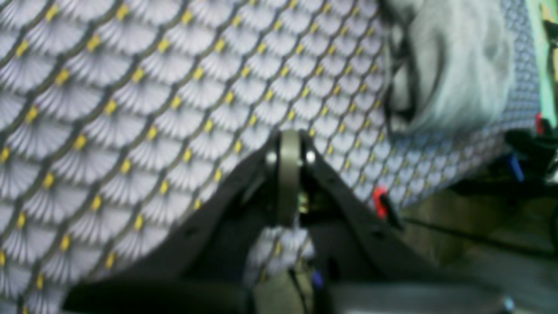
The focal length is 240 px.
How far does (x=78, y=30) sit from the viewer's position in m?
0.144

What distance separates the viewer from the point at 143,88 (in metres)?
0.162

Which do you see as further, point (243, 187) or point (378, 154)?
point (378, 154)

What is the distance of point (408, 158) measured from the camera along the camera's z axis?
298 mm

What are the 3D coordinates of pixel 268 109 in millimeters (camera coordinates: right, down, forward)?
(-13, -43, 206)

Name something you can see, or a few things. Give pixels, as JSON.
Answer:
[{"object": "grey T-shirt", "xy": [453, 65]}]

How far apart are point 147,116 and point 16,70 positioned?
69 millimetres

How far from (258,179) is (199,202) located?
4.32 inches

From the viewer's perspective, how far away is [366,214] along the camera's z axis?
72 mm

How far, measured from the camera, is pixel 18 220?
137 mm

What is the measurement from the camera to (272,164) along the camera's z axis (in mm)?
98

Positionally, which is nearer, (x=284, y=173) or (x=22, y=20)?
(x=284, y=173)

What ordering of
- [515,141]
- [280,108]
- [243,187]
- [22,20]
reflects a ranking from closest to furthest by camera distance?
[243,187], [22,20], [280,108], [515,141]

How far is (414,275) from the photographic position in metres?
0.052

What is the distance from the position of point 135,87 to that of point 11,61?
0.062 metres

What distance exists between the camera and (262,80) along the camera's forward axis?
0.203 metres

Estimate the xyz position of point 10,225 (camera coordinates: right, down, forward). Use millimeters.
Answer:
(-160, 39, 135)

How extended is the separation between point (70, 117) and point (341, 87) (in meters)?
0.219
